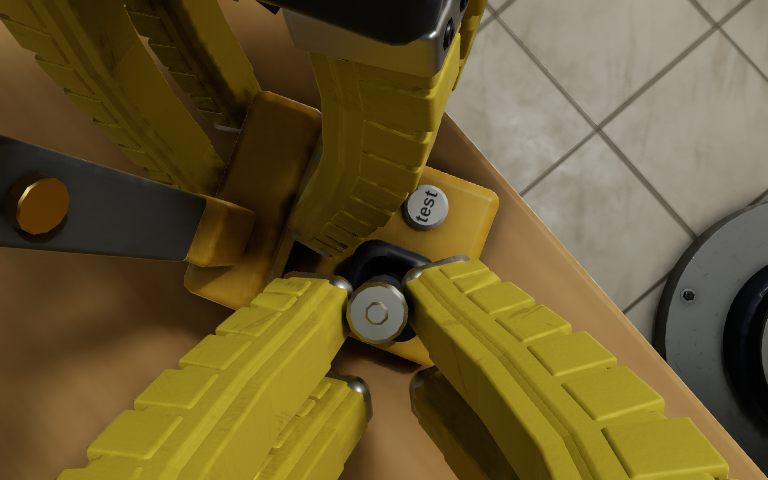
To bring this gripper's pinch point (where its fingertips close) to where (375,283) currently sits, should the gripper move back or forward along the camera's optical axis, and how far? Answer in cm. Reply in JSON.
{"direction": "back", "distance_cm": 1.8}

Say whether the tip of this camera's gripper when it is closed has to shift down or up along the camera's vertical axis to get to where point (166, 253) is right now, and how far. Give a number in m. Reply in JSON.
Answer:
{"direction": "up", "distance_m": 0.025}

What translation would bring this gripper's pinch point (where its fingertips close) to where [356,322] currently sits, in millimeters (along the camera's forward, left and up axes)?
(-19, 6, 9)

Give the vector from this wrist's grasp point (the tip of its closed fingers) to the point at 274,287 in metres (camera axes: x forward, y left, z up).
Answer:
(-0.012, 0.026, 0.017)

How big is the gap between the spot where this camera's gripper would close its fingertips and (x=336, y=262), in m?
0.064

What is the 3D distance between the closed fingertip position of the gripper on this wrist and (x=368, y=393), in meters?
0.013

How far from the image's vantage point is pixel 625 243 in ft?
3.477

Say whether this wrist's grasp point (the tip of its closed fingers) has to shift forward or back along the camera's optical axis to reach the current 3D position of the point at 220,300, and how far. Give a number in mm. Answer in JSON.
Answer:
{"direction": "forward", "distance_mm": 31}

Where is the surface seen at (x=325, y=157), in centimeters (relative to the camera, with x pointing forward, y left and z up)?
(12.6, 1.3, 1.9)

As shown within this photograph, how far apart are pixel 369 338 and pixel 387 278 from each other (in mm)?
30

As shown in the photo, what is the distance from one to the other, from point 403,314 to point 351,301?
12mm

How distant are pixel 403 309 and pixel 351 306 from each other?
12 mm

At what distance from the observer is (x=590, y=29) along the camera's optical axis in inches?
42.24

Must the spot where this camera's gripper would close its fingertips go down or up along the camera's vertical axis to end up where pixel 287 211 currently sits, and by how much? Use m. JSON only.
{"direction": "up", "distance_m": 0.037}

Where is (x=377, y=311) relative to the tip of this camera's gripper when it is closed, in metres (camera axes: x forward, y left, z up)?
(-0.021, 0.002, 0.012)

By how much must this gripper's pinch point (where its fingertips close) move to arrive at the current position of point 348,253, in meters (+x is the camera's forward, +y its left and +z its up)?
(0.058, 0.013, 0.023)

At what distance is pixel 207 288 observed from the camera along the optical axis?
0.174m

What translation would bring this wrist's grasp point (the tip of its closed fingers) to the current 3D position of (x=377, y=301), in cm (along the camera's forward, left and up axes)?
(-1.9, 0.2, 1.4)

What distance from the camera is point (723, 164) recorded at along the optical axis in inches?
41.50

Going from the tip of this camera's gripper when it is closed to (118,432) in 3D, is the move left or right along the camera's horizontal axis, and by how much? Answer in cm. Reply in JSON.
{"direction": "left", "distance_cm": 4.4}
